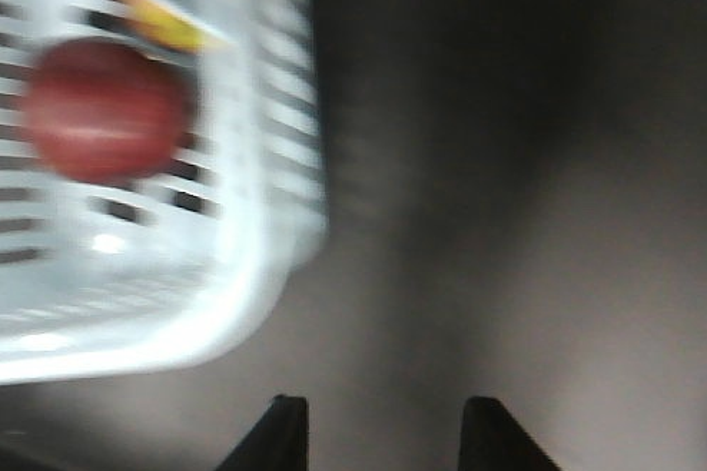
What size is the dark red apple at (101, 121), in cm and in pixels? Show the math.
Real size ≈ 6.9 cm
Endpoints: (82, 180), (126, 46)
Apparent size = √((126 - 82)² + (180 - 46)²) = 141 px
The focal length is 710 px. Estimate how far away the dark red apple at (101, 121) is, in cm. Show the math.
Distance = focal length · real size / apparent size = 710 · 6.9 / 141 = 34.7 cm
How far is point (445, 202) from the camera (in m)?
0.383
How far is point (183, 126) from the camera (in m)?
0.364
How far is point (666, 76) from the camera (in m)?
0.358
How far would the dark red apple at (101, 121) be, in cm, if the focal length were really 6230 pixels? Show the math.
Distance = focal length · real size / apparent size = 6230 · 6.9 / 141 = 304.9 cm
